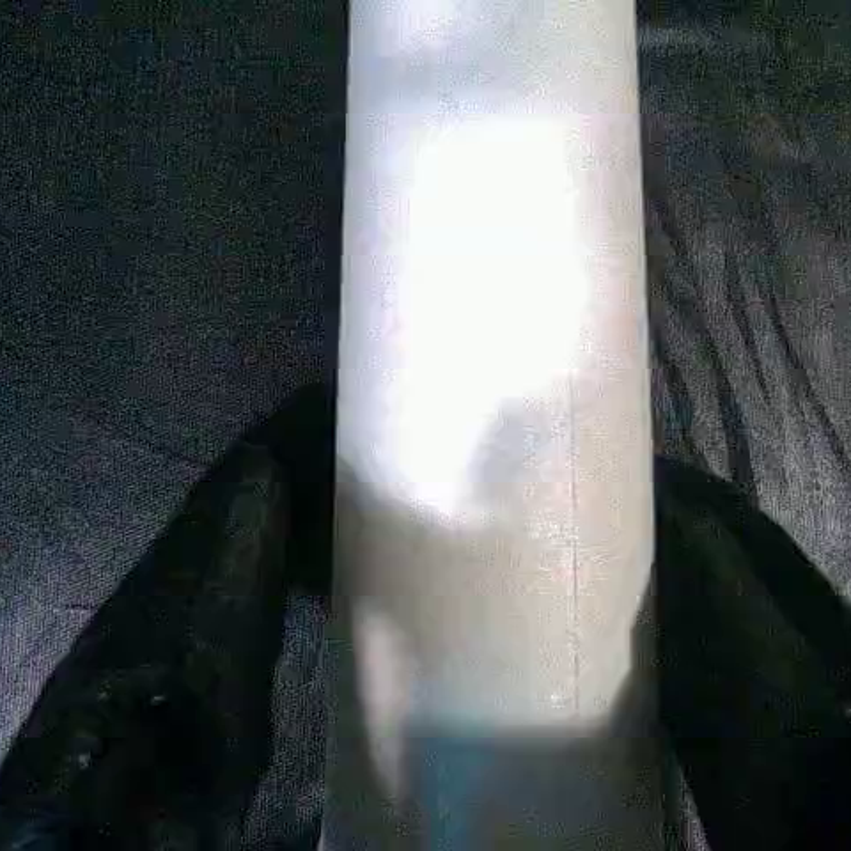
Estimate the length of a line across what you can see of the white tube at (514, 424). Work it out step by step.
True size ~ 4.1 cm
Opposite edges: (340, 423), (650, 425)
Size in pixels = sqrt((650 - 340)**2 + (425 - 423)**2) = 310 px
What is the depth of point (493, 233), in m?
0.089
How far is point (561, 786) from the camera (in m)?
0.079
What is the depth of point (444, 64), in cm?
9.2
